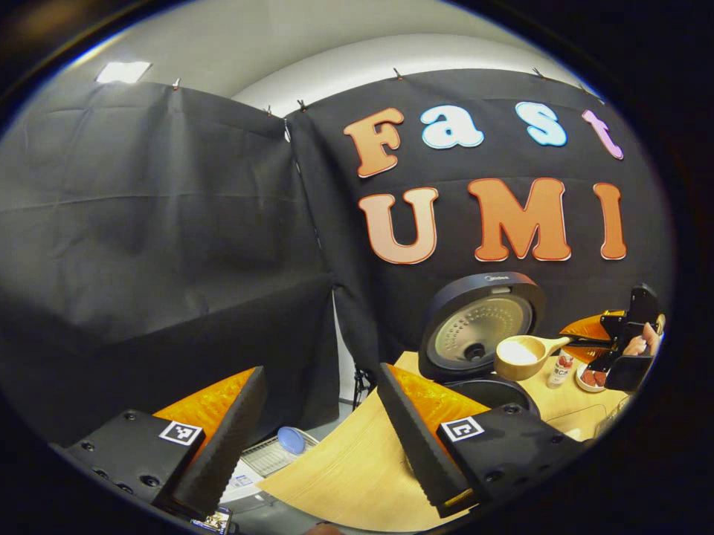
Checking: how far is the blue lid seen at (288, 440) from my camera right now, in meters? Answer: About 0.905 m
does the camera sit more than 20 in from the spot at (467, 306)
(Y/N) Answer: N
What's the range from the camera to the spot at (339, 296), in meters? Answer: About 1.162 m
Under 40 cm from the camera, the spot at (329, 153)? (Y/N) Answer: N
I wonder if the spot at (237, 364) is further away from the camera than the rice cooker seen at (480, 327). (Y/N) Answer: Y
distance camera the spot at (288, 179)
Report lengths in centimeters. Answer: About 99.8 cm
